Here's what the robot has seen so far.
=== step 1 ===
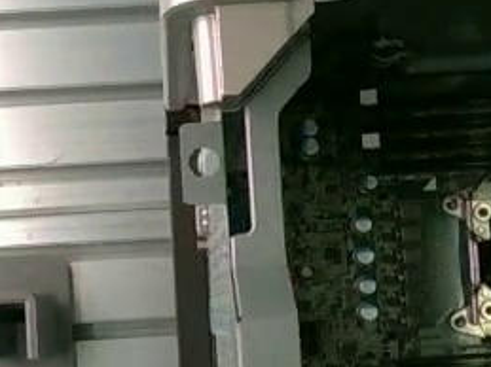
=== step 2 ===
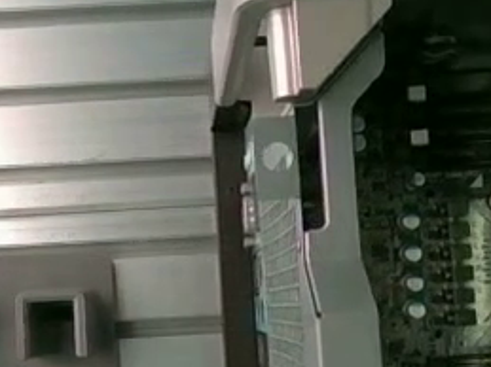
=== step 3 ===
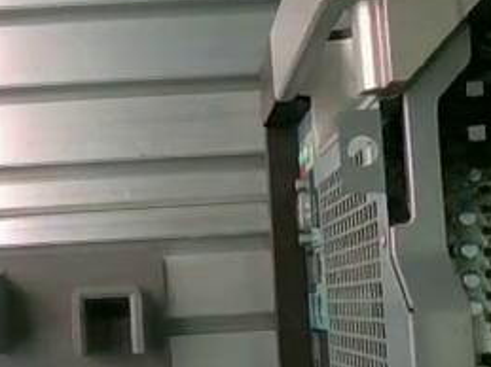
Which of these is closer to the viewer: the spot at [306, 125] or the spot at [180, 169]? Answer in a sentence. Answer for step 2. The spot at [306, 125] is closer to the camera.
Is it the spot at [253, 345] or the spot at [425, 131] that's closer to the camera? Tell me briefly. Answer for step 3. The spot at [425, 131], I think.
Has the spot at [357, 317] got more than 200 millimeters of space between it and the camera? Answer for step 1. yes
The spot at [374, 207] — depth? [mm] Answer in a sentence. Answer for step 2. The spot at [374, 207] sits about 363 millimeters away.
